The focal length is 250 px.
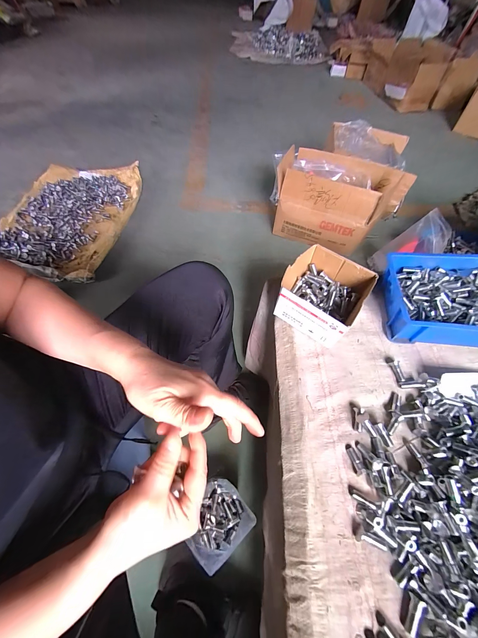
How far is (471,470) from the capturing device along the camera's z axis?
34.9cm

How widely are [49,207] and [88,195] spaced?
0.182 m

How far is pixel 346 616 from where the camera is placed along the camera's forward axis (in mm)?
287

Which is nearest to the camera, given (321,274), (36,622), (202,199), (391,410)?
(36,622)

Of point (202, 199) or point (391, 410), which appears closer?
point (391, 410)

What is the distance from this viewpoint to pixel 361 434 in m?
0.395

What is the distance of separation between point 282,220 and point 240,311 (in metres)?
0.450

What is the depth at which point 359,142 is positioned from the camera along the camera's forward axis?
1035mm

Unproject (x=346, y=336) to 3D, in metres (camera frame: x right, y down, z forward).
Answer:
(0.209, 0.034, 0.490)

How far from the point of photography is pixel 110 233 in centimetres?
105.3

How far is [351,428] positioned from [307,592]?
0.679 ft

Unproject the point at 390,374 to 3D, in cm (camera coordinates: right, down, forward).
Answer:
(27.0, 9.9, 45.0)

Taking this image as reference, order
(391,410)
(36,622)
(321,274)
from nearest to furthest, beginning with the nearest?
(36,622) < (391,410) < (321,274)

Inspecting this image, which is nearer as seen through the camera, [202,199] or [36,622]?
[36,622]

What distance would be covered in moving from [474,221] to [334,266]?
1.248 metres

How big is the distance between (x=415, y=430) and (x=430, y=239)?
0.717 m

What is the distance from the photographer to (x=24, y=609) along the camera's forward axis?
0.624ft

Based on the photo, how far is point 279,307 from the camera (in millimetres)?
476

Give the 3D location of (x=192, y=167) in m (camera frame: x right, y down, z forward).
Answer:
(-0.271, -0.880, 1.465)

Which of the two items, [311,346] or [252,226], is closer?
[311,346]

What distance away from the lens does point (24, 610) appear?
0.190m

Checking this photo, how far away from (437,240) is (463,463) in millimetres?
745

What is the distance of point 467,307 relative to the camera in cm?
47.2
